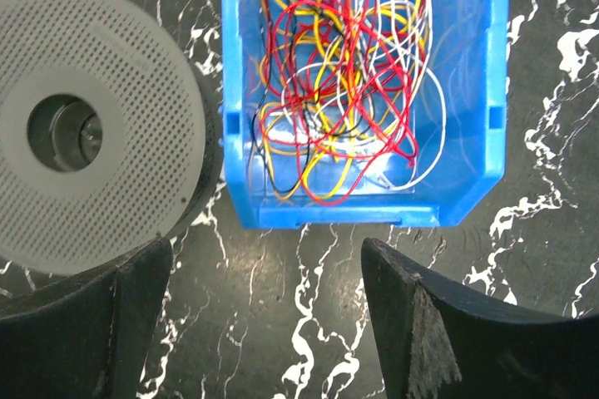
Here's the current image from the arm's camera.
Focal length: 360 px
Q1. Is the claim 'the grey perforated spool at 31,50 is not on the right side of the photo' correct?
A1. Yes

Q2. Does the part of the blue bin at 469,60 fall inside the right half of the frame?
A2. Yes

